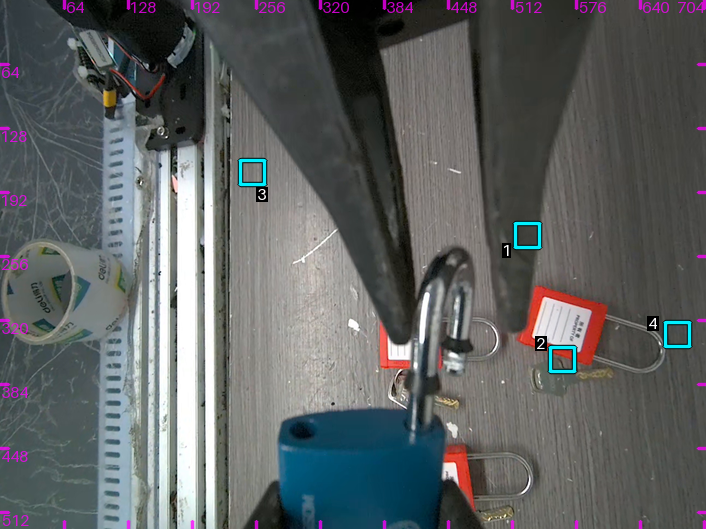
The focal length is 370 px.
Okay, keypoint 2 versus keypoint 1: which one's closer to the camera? Going with keypoint 1.
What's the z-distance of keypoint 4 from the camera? Close to 234 mm.
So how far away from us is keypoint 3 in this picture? About 342 mm from the camera.
